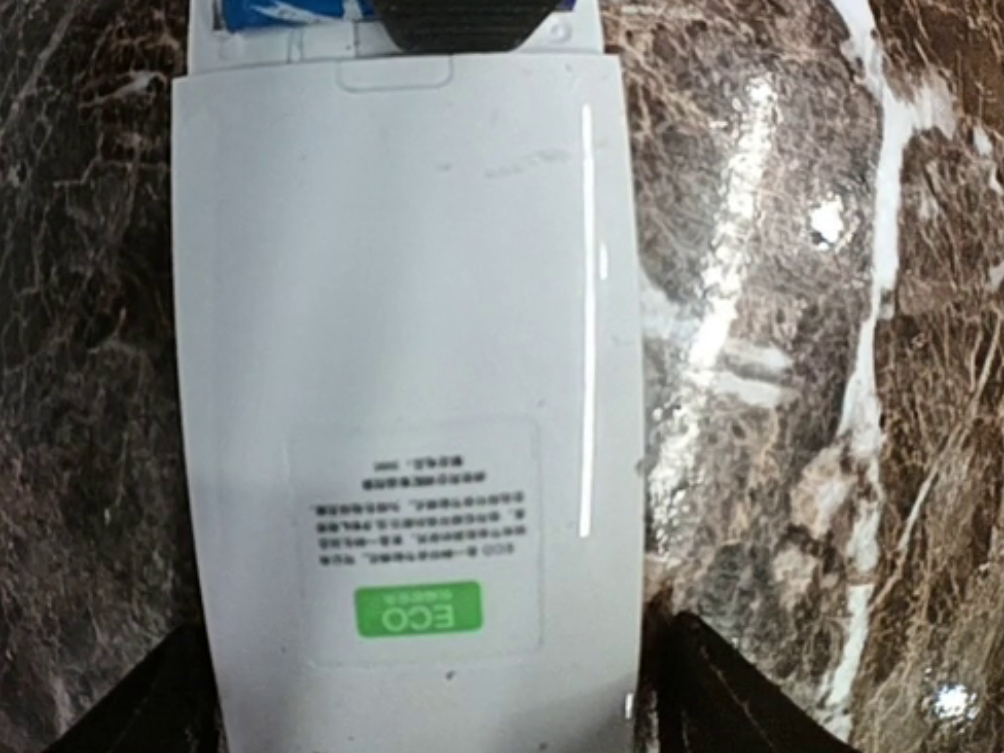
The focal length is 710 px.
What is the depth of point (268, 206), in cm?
7.8
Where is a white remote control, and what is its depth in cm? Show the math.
Pixel: (402, 410)
Edge pixels: (175, 319), (636, 311)
Size in pixels = √((636 - 175)² + (319 - 311)²) = 461 px
Actual size ≈ 5.3 cm
Distance from the camera = focal length · actual size / size in pixels = 710 · 5.3 / 461 = 8.2 cm
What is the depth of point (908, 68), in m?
0.094
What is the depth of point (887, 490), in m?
0.094
